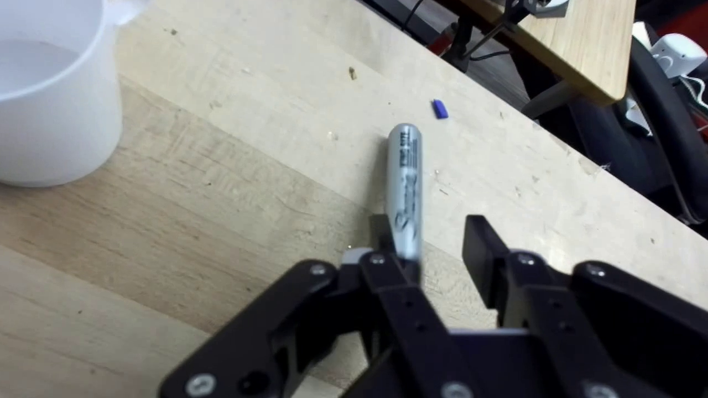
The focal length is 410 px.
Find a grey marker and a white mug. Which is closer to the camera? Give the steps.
Grey marker: at (404, 176), depth: about 22.9 cm
White mug: at (60, 94), depth: about 11.7 cm
Comparison: 11.7 < 22.9
Closer: white mug
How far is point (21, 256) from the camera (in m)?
0.166
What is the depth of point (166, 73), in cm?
21.2
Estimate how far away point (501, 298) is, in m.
0.135
